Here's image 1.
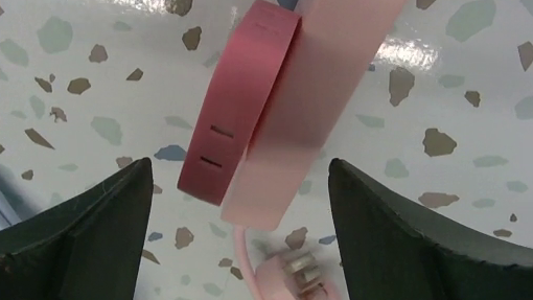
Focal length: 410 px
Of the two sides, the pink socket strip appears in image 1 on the right.
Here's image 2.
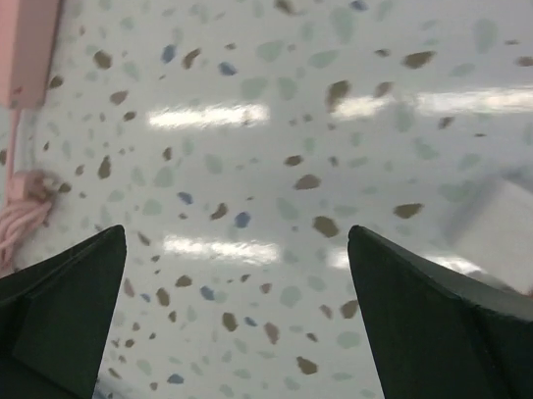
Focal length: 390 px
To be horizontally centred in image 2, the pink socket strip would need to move right.
